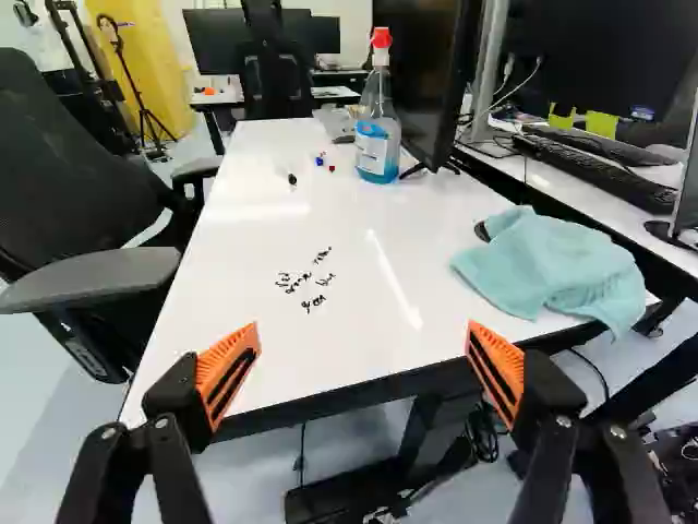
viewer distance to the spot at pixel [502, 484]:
78.6 centimetres
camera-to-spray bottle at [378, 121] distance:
52.6 centimetres
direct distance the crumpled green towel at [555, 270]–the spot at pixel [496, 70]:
72.3 centimetres
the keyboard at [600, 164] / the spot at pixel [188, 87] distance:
529.7 centimetres
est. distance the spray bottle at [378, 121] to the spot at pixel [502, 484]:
106.6 centimetres
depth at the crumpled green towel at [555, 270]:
29.8 centimetres
